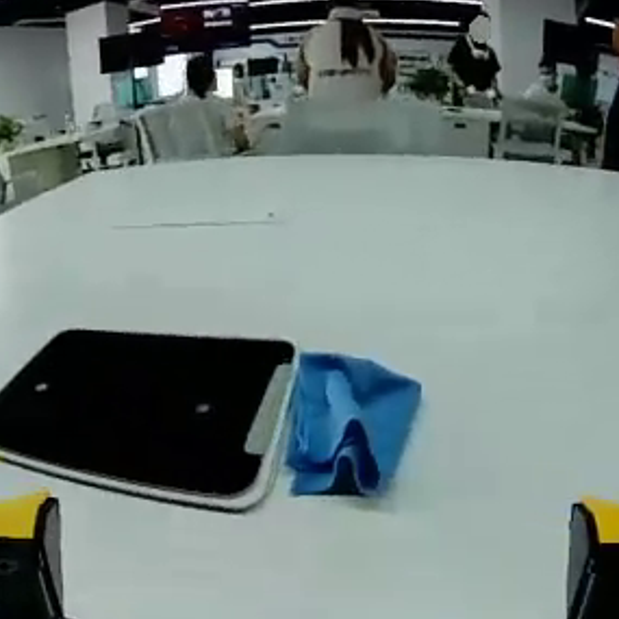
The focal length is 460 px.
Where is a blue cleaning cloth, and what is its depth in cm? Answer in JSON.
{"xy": [335, 441], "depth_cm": 23.7}
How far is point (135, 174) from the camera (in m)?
1.185
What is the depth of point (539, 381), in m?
0.292
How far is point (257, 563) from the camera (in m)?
0.189
